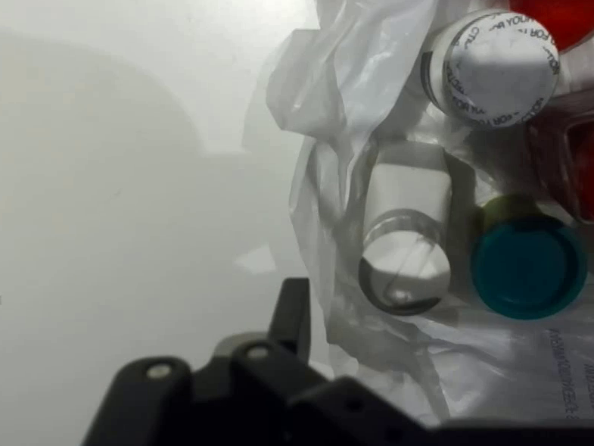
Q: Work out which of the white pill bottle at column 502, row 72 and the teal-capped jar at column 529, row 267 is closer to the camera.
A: white pill bottle
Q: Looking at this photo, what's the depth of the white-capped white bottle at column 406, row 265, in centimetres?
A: 20.3
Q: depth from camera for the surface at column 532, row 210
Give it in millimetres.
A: 252
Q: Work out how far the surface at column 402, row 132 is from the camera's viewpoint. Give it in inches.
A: 10.9
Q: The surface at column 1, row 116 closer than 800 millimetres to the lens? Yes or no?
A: yes
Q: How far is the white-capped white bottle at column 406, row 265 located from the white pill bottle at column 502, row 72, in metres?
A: 0.077
